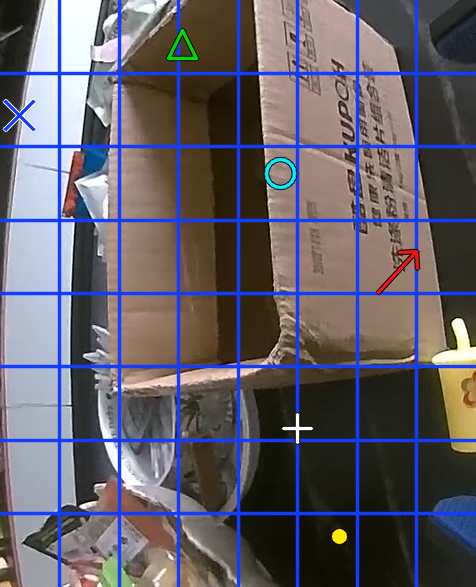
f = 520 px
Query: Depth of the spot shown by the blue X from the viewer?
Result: around 130.2 cm
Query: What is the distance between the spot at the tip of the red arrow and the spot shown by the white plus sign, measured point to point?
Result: around 18.1 cm
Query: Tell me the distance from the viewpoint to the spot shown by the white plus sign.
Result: around 40.0 cm
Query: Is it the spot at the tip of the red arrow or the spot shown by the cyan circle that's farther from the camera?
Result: the spot at the tip of the red arrow
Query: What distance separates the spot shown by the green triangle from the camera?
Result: around 32.7 cm
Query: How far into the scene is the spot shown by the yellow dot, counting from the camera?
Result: around 35.8 cm
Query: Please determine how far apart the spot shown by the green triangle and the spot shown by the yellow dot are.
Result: around 37.5 cm
